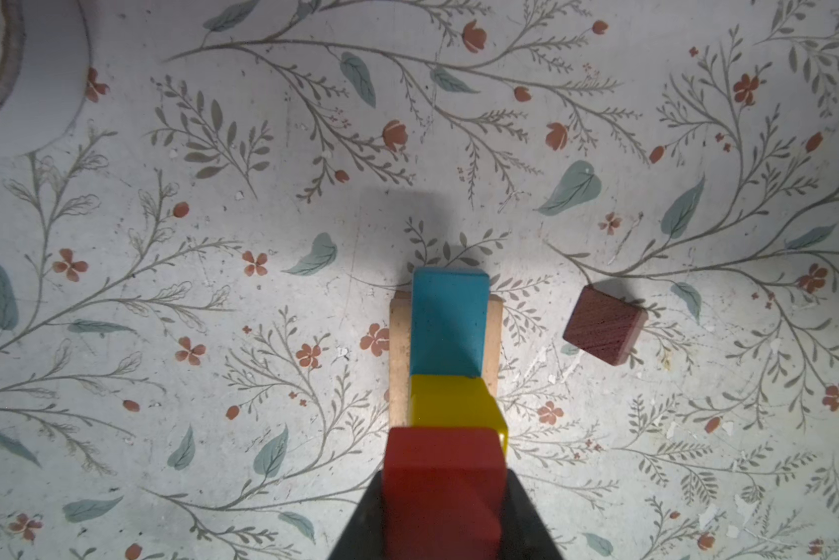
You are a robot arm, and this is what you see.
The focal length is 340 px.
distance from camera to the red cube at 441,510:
8.2 centimetres
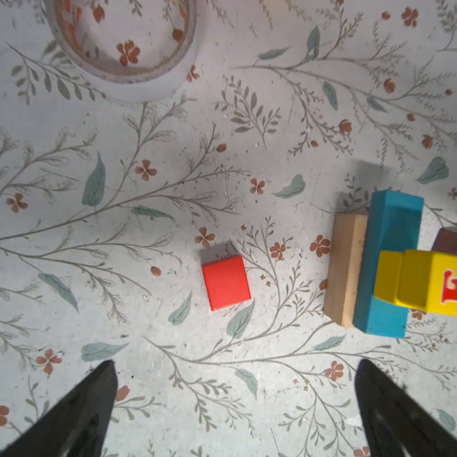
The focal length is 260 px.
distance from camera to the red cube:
18.2 centimetres
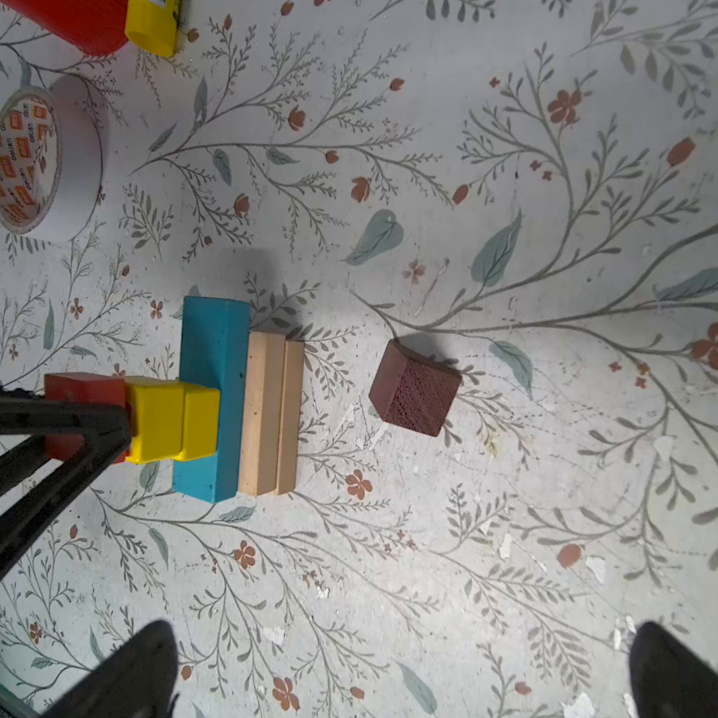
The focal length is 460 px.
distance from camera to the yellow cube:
18.9 centimetres
